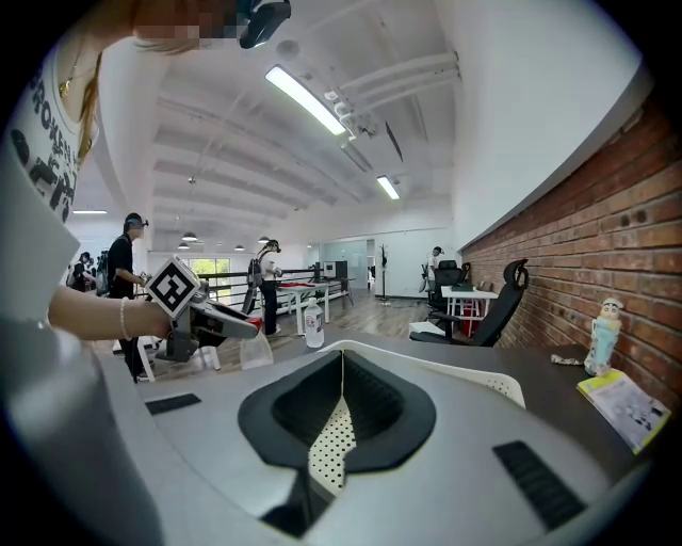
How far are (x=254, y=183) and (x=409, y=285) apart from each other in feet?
17.855

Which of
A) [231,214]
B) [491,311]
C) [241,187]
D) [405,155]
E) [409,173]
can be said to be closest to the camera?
[491,311]

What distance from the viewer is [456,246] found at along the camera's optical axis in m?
3.572

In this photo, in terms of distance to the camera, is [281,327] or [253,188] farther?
[253,188]

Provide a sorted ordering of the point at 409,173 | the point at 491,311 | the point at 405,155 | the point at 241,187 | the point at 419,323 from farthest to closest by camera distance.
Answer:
1. the point at 241,187
2. the point at 409,173
3. the point at 405,155
4. the point at 419,323
5. the point at 491,311

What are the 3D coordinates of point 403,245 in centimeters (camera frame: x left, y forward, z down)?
(-179.0, 467.4, -78.2)

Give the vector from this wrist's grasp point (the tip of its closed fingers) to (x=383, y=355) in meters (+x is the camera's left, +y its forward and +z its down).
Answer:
(-0.089, 0.207, 0.125)

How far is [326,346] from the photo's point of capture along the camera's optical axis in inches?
24.49

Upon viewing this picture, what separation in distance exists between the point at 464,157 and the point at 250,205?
5877mm

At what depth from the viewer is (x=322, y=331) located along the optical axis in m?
0.632

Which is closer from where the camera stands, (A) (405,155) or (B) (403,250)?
(A) (405,155)

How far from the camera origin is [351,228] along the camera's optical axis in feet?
18.098

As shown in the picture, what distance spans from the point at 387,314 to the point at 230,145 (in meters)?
4.838

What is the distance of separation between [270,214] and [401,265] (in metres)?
4.777

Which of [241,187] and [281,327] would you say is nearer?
[281,327]

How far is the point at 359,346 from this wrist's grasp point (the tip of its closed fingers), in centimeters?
27.9

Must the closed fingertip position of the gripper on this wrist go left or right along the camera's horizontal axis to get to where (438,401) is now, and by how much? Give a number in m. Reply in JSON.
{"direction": "right", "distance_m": 0.182}

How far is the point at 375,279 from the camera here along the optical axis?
202.11 inches

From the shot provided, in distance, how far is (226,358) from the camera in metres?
1.646

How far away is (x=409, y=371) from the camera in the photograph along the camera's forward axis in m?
0.271

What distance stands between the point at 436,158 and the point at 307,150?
2.573 meters

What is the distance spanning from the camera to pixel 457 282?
266.3 centimetres

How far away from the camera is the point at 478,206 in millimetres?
1445

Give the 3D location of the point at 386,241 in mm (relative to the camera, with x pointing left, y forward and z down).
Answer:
(-1330, 4940, -951)

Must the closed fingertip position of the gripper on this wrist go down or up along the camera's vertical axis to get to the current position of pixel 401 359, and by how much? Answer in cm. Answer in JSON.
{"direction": "down", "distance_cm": 12.2}

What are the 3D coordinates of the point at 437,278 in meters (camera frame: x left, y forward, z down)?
(-1.752, 2.780, 0.135)

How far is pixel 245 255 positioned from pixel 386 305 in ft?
16.382
